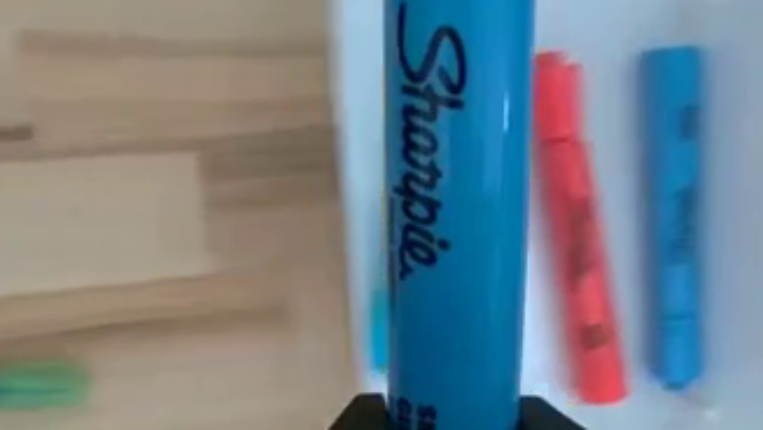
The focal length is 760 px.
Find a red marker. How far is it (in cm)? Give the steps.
Location: (600, 377)
Edges: (549, 52), (602, 403)
Size in pixels = sqrt((602 - 549)^2 + (403 - 52)^2) = 355 px
Real size: about 12.1 cm
Distance = focal length * real size / size in pixels = 760 * 12.1 / 355 = 25.9 cm
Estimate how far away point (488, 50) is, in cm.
7.7
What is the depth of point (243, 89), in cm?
24.8
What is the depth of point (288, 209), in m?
0.257
